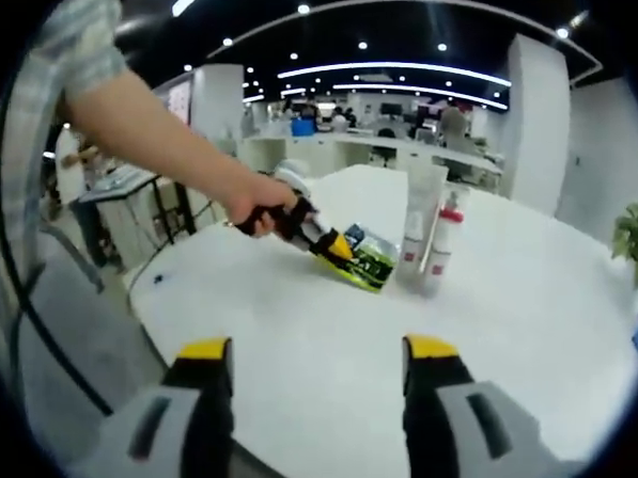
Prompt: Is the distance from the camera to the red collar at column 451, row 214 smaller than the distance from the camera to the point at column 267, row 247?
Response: yes

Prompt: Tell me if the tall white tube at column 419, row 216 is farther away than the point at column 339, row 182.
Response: no

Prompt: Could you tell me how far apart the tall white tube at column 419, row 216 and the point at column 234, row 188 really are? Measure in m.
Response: about 0.252m

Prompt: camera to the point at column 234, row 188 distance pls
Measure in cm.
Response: about 26.3cm

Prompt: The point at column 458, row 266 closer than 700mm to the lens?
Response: yes

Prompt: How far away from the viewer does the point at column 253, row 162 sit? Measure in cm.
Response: about 353.2cm

